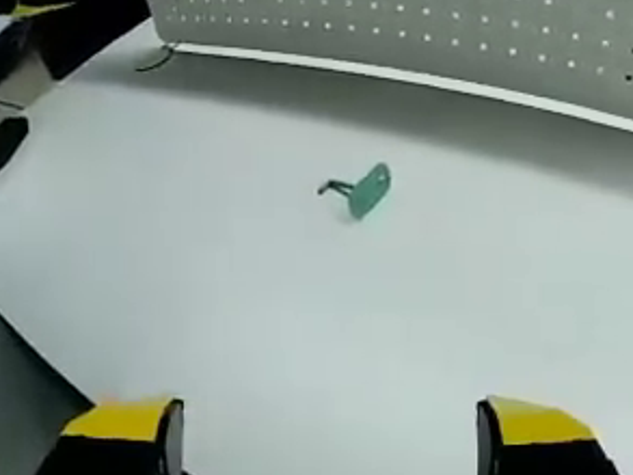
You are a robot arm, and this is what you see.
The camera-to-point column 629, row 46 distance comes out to 272 mm.
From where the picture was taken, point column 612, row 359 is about 209 mm away.
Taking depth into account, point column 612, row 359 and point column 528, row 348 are 51 mm apart.
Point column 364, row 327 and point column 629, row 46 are 293 mm apart.
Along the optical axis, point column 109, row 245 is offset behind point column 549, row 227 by 55 mm.
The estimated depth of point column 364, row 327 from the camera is 255 mm.
